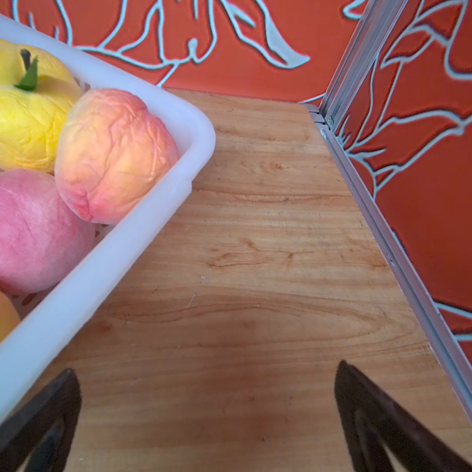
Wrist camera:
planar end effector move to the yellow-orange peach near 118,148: Left by 5 centimeters, up by 6 centimeters
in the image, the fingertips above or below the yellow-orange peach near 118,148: Below
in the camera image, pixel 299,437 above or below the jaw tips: Below
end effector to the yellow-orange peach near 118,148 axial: 8 centimeters
